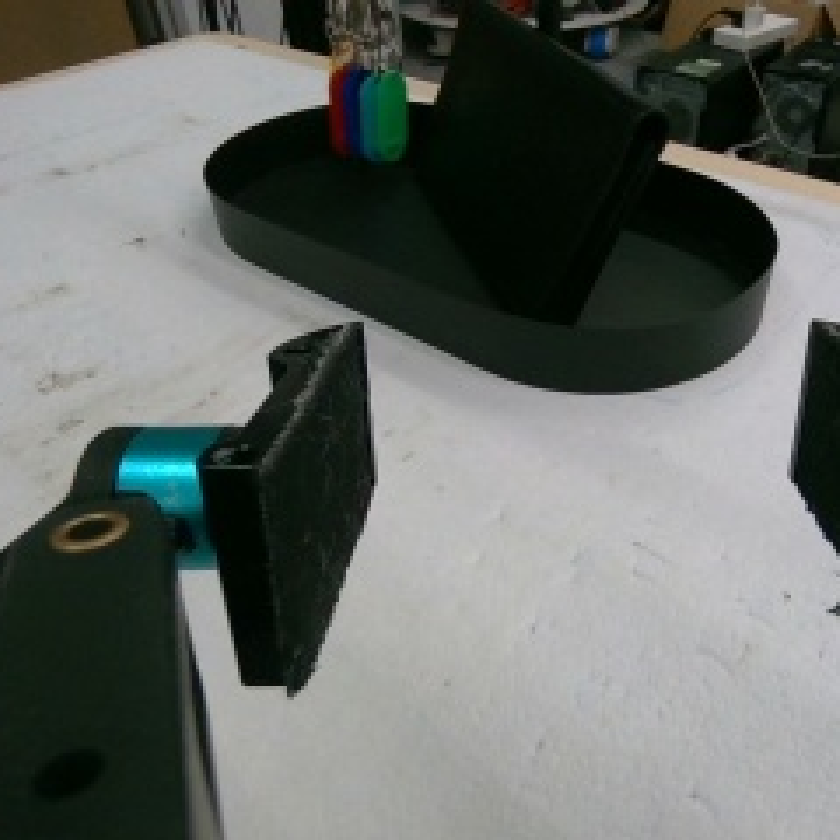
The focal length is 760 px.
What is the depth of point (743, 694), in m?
0.193
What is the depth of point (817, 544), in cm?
23.0
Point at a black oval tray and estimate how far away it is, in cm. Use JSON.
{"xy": [327, 218], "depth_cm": 40.1}
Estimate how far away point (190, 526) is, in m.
0.083
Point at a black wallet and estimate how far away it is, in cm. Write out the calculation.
Location: (547, 138)
Edge pixels: (469, 263), (574, 57)
Size in the image = √((574 - 469)² + (263 - 57)²) = 231 px
Physical size ≈ 10.2 cm
Distance from the camera = focal length × physical size / size in the image = 760 × 10.2 / 231 = 33.6 cm
